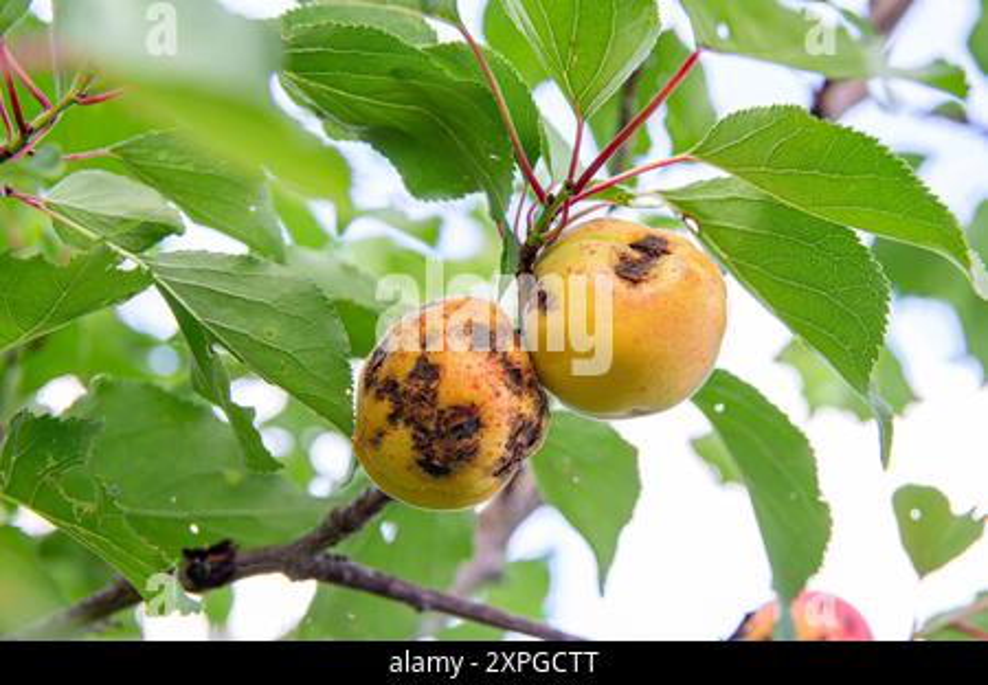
From the lens, the leaf with holes at (771, 477) is about 48.2 centimetres away.
The real-world width of the yellow-orange peach at (448, 407) is close to 4.3 centimetres.
